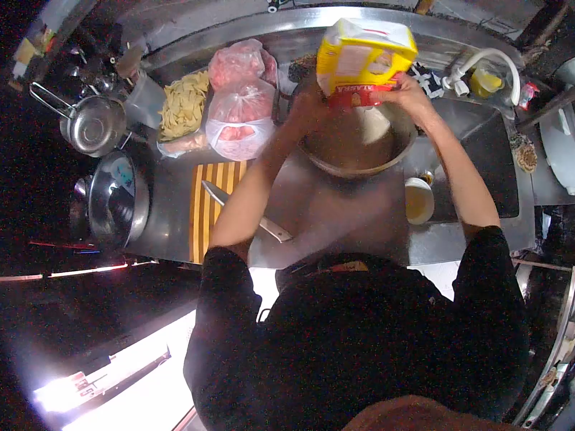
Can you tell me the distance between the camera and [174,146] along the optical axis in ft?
2.14

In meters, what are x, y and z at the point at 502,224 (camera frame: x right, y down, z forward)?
(0.680, 0.037, 0.450)

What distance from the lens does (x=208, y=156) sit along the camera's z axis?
2.109 feet

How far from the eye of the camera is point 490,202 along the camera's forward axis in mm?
239

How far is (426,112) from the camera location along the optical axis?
27.7 cm

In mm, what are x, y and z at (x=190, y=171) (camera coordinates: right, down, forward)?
(-329, -142, 679)

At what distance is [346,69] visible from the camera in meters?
0.27

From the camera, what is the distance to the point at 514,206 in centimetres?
43.6

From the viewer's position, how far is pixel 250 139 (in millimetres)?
482

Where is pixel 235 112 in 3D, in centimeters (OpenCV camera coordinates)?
(-11.9, -22.2, 43.9)

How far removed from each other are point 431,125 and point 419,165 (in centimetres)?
66.3

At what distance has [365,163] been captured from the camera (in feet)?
1.75

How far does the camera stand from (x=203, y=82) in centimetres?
55.1

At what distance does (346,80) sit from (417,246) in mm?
443
